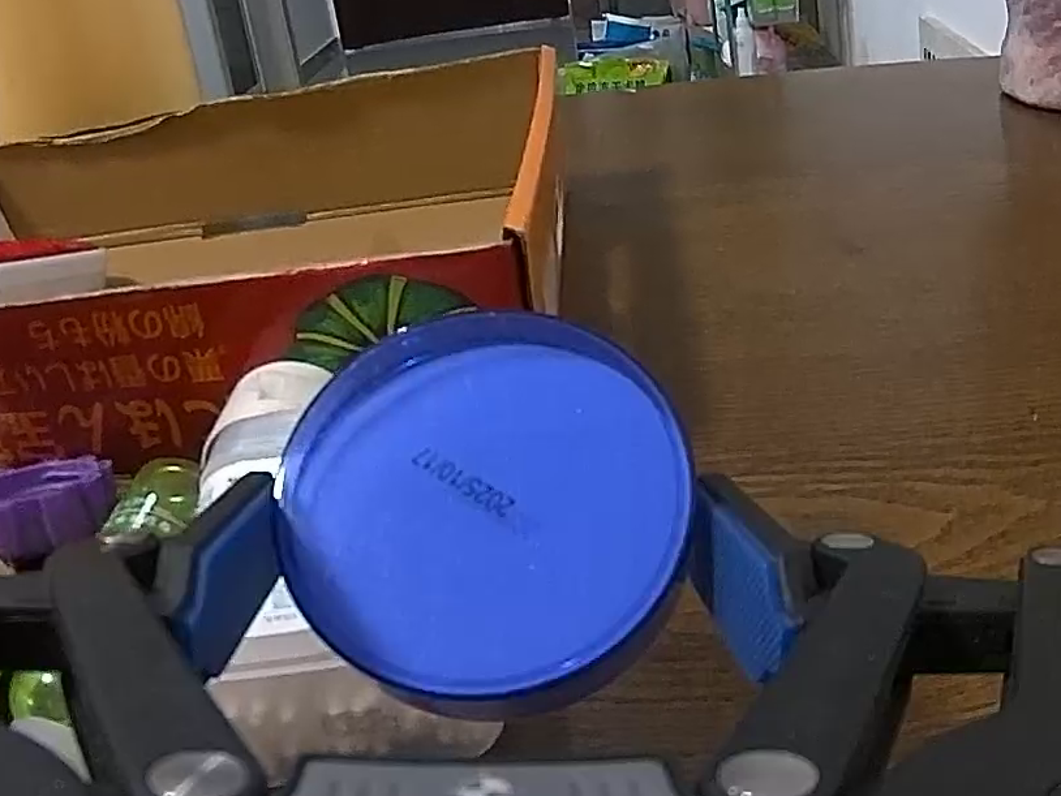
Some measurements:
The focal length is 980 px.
Question: The smooth round blue plastic lid is fixed. To meet it, should the purple cap at pixel column 25, row 515 go farther from the camera or closer to the camera? Reply with one of those two words.
Answer: closer

Question: To put the smooth round blue plastic lid at the red cardboard box at pixel column 306, row 220, which way in the frame must it move? Answer with up or down.
Answer: up

Question: To head to the red cardboard box at pixel column 306, row 220, should the purple cap at pixel column 25, row 515 move down or up in the image?
Answer: up

Question: Given that the red cardboard box at pixel column 306, row 220 won't move, must the purple cap at pixel column 25, row 515 go left or right to reach it?
Answer: right

Question: If the red cardboard box at pixel column 306, row 220 were pushed to the smooth round blue plastic lid, would it move closer to the viewer or farther from the viewer?
Answer: closer

Question: In the photo, does the purple cap at pixel column 25, row 515 lie right or left of the smooth round blue plastic lid?
Answer: left

